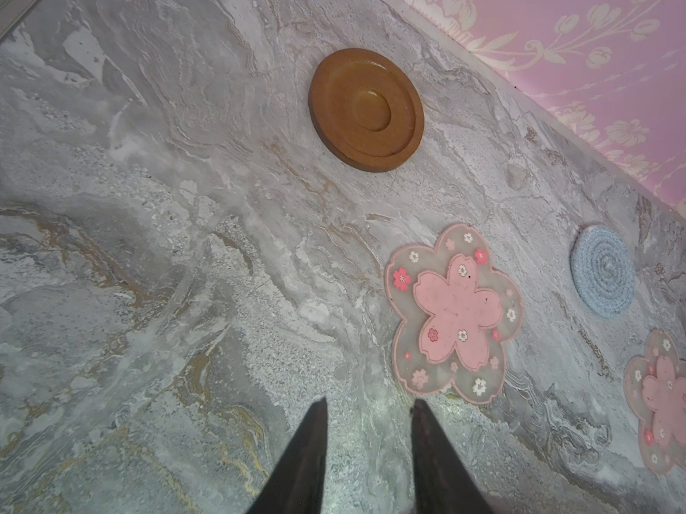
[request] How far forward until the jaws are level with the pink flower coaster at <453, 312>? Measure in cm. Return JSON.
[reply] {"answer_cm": 15.7}
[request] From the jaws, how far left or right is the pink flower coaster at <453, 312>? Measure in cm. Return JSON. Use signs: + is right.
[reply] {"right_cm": 8.0}
